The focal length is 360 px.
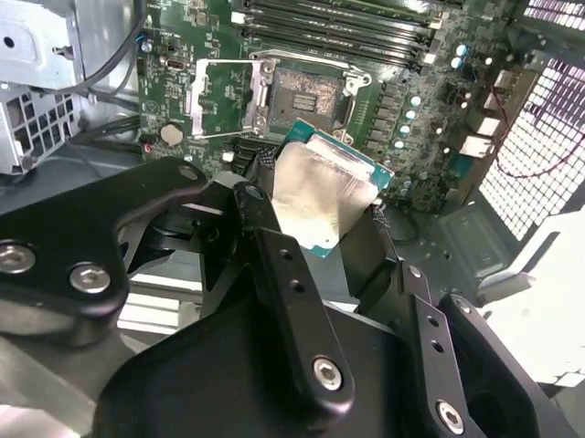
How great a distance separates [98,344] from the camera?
61mm

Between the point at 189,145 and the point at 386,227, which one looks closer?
the point at 386,227

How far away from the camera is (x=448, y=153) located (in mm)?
338

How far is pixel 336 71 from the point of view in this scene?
297 mm

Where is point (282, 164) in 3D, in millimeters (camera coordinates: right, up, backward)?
(-3, 20, -138)

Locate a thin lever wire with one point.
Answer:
(224, 134)

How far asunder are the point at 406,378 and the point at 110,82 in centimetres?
34.6

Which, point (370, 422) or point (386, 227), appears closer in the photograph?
point (370, 422)

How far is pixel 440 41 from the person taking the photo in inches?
10.53

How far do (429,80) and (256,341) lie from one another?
0.29 meters

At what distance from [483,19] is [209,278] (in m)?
0.29

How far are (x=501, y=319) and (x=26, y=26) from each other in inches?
14.12

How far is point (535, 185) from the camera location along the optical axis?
0.25 metres

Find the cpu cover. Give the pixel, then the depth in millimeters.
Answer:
(220, 99), 315 millimeters

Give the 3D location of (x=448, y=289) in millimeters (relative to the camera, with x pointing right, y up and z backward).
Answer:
(124, -57, -283)

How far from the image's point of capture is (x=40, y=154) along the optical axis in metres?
0.29

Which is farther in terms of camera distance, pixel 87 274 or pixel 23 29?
pixel 23 29

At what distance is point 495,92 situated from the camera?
0.29 meters

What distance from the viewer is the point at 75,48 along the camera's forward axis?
22.4 centimetres
